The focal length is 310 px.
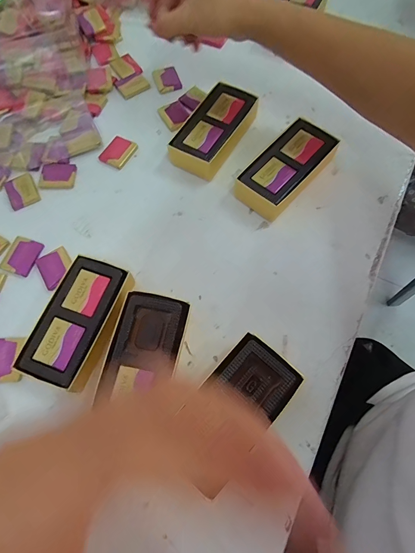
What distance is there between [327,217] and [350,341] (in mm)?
135

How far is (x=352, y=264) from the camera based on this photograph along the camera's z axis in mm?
319

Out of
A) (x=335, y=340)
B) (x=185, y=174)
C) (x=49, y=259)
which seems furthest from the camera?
(x=185, y=174)

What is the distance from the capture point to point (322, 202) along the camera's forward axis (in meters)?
0.346

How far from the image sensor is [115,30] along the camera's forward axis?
45.3 centimetres

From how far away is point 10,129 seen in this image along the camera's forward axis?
385mm

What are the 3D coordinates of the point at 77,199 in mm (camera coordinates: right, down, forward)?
(-150, -89, 359)

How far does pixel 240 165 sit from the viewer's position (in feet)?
1.208

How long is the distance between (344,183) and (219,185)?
0.142 metres

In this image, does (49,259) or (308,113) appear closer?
(49,259)

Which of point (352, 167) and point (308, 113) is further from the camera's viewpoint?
point (308, 113)

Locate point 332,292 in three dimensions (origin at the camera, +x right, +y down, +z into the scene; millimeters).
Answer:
(125, 16, 311)

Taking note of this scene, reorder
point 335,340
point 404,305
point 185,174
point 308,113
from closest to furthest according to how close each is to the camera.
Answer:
1. point 335,340
2. point 185,174
3. point 308,113
4. point 404,305

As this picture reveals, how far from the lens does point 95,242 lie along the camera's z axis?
1.114 feet

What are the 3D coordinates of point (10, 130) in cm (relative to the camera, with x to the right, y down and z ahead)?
(-24.4, -18.0, 38.4)

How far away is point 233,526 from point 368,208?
1.089 ft

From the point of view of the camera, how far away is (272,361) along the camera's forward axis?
0.259 metres

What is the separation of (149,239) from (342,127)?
273mm

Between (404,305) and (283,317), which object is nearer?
(283,317)

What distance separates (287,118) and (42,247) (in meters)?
0.331

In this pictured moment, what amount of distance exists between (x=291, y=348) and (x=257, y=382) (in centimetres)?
5.4

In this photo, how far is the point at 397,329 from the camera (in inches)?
39.78

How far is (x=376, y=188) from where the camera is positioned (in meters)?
0.348
